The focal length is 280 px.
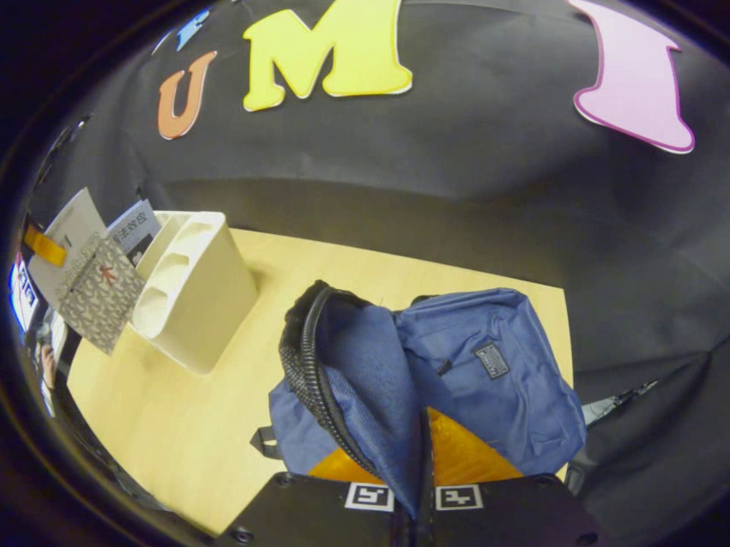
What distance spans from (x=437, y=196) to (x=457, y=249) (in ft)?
0.419

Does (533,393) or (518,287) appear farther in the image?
(518,287)

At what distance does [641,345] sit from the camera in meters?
0.322

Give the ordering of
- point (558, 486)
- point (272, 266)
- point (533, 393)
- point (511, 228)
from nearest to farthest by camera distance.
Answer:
point (558, 486) < point (533, 393) < point (511, 228) < point (272, 266)

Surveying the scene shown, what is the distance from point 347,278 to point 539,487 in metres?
0.498

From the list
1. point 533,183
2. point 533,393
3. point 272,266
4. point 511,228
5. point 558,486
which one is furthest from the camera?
point 272,266

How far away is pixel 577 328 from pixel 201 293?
2.181 feet

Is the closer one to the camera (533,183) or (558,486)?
(558,486)

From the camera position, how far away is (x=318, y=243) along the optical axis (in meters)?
0.622

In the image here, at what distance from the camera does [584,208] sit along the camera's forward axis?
0.304 meters

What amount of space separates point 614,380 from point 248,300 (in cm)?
76.6

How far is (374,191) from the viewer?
450mm

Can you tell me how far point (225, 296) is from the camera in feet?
1.419

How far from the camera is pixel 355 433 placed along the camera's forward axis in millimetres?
86

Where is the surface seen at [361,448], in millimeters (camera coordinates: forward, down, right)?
(82, 70, -4)

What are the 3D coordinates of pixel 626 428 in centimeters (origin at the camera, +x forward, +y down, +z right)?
(33.3, 38.6, 59.4)

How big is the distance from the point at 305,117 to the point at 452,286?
426 mm

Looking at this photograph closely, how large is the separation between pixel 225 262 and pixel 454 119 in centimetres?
40.7

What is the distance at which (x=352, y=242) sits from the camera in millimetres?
587

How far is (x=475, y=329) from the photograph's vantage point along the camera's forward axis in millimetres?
318

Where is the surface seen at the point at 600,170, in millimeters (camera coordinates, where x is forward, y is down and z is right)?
(250, -172, 290)

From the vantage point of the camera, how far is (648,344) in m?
0.310

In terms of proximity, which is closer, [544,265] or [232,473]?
[232,473]
